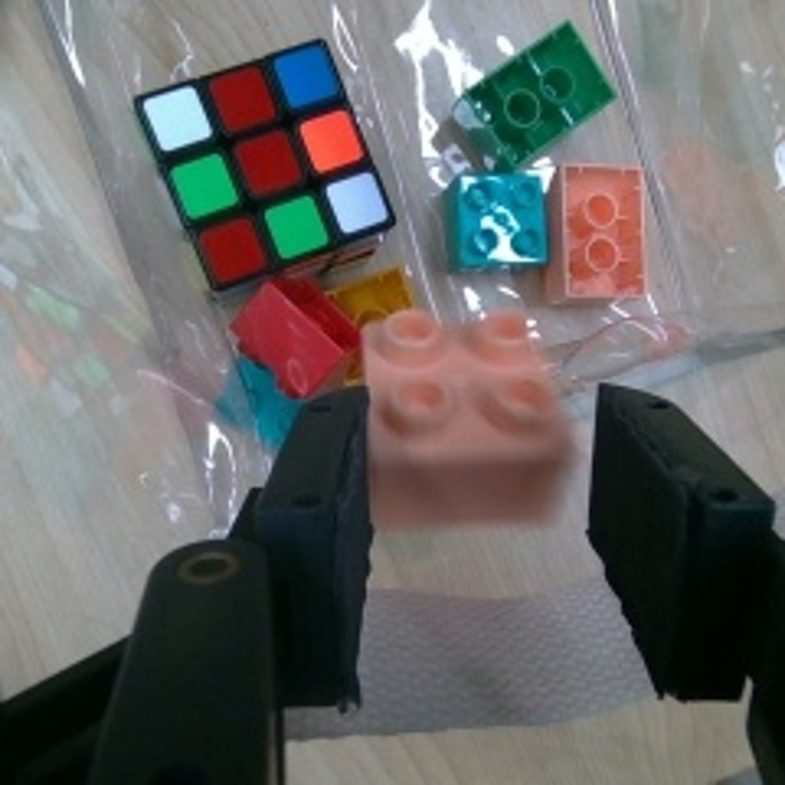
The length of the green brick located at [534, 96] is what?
About 5.0 centimeters
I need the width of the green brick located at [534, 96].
About 3.2 centimeters
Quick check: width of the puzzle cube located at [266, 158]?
About 5.3 centimeters
